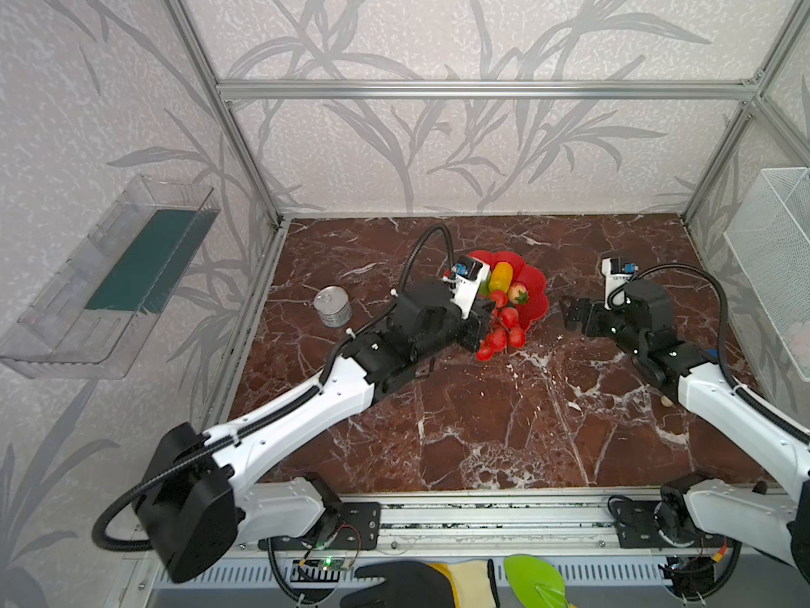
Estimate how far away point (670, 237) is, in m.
1.195
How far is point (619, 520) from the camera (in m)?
0.757
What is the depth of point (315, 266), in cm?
113.0
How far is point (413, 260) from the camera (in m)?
0.564
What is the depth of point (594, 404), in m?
0.898
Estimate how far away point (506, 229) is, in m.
1.213
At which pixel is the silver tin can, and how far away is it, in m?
(332, 304), 0.988 m
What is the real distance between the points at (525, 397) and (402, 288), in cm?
46.8
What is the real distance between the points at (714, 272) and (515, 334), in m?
0.697
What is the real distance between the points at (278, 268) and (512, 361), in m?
0.643
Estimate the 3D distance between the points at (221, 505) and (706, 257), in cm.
123.1
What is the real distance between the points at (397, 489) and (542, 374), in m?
0.369
